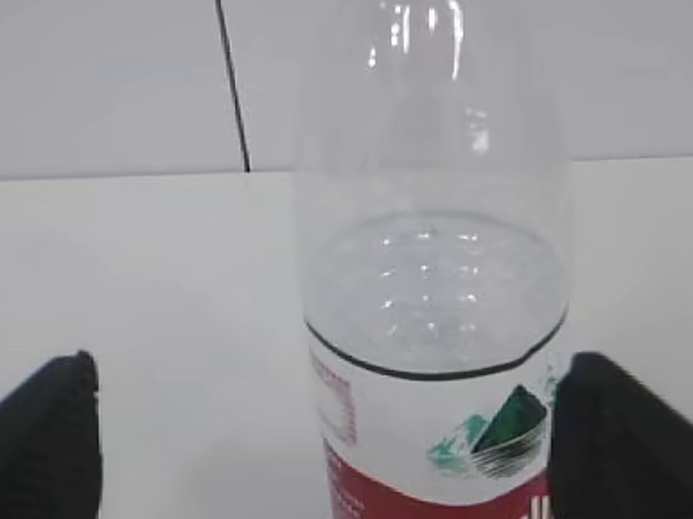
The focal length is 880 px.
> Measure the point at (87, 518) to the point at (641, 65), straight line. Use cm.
44.3
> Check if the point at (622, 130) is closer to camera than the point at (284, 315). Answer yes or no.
no
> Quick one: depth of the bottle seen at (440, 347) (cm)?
19.0
